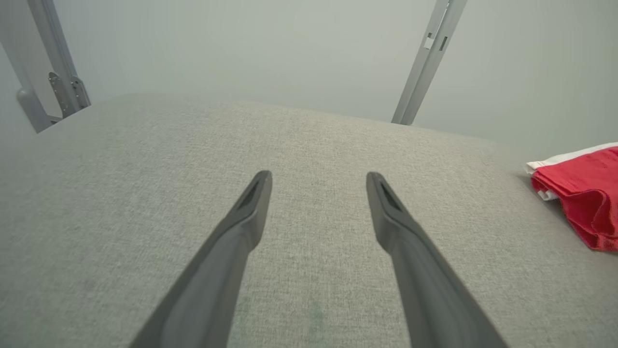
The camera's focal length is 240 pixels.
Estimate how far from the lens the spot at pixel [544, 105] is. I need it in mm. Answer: It's roughly 691 mm from the lens.
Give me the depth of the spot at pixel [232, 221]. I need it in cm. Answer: 7.7 cm or so.
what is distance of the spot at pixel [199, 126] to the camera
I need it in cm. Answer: That's 30.6 cm.
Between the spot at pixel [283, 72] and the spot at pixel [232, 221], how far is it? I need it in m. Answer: The distance is about 0.649 m.
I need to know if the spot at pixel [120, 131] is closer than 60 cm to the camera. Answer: yes
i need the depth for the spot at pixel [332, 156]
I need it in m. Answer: Close to 0.291 m.
